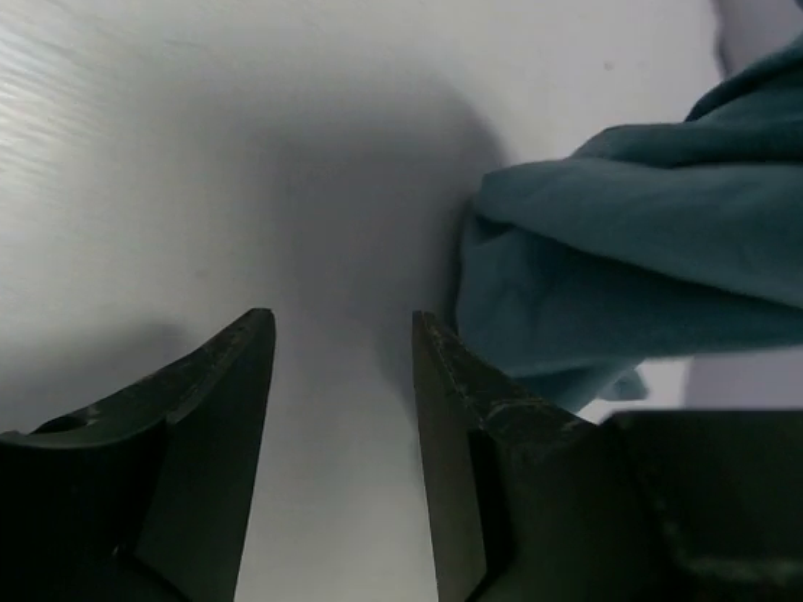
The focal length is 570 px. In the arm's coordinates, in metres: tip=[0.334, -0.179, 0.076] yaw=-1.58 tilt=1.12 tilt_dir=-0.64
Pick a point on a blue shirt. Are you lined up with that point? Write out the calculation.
Blue shirt: at (647, 269)
Going straight down, the gripper lands at: (205, 302)
Gap right in the image ≈ 0.091 m
Gap up in the image ≈ 0.012 m
Image right, in the arm's axes = (cos(yaw), sin(yaw)) = (cos(-1.58), sin(-1.58)) = (-0.009, -1.000)
Image up, in the arm's axes = (-sin(yaw), cos(yaw)) = (1.000, -0.009)
Move = gap right × image right + gap up × image up = 0.091 × (-0.009, -1.000) + 0.012 × (1.000, -0.009) = (0.011, -0.091) m
Target = tip + move = (0.334, -0.179) + (0.011, -0.091) = (0.345, -0.270) m
Length of the move = √(0.011² + (-0.091)²) = 0.092 m
Lined up (within 0.02 m)? 0.092 ≥ 0.02, so no
